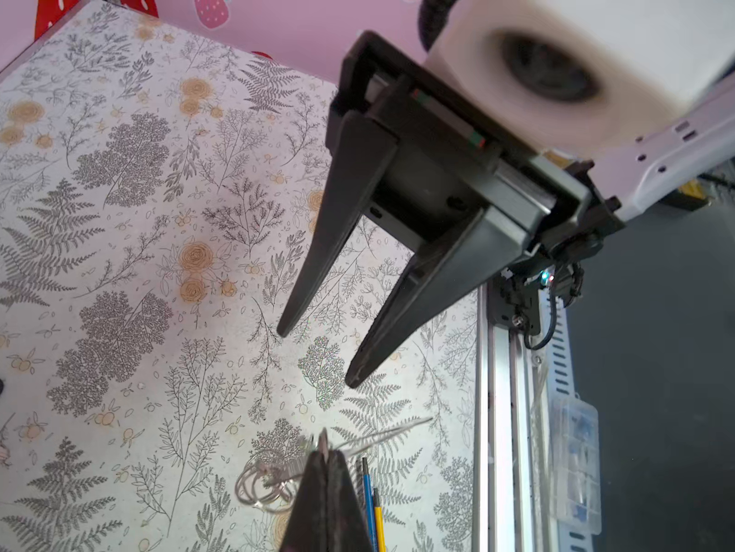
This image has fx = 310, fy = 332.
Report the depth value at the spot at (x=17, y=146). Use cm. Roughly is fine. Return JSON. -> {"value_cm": 34}
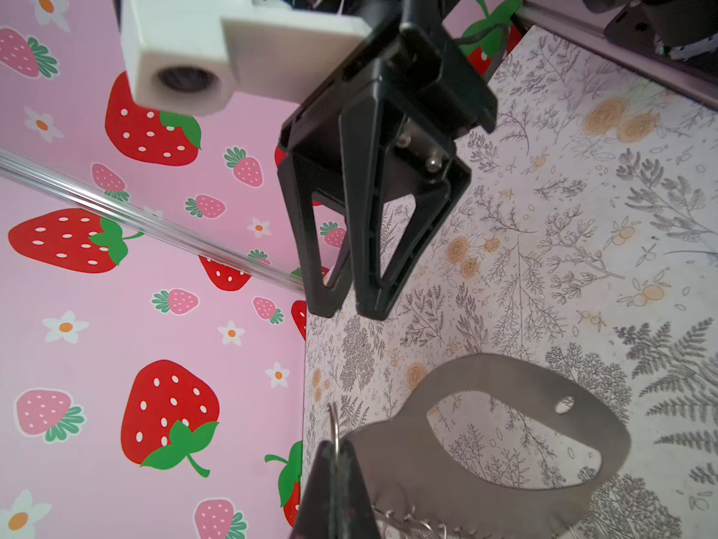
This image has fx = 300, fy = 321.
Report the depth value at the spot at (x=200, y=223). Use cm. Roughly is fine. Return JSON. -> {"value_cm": 75}
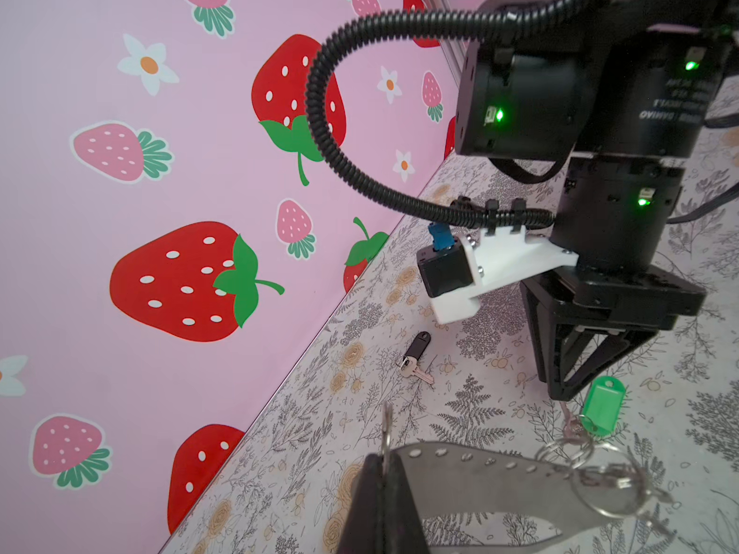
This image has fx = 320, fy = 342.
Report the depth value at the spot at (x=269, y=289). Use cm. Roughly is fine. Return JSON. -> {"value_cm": 54}
